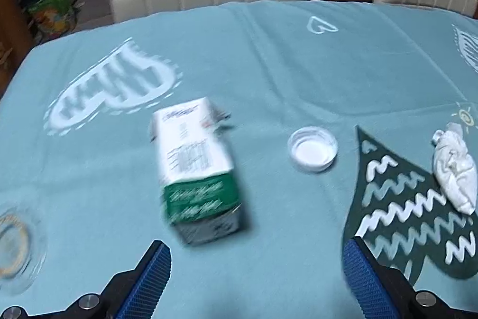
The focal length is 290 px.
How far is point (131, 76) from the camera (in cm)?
30.3
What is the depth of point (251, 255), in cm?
19.4
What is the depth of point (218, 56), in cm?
32.2
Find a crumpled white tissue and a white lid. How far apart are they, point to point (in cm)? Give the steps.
Crumpled white tissue: at (456, 169), depth ~ 21.3 cm
White lid: at (313, 150), depth ~ 23.7 cm
Offset in the image plane ~ 13.0 cm
Depth offset = 23.7 - 21.3 = 2.4 cm
Distance = sqrt(offset in the image plane**2 + depth offset**2) = sqrt(13.0**2 + 2.4**2) = 13.2 cm
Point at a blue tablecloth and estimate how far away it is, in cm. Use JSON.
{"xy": [305, 71], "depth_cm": 30.8}
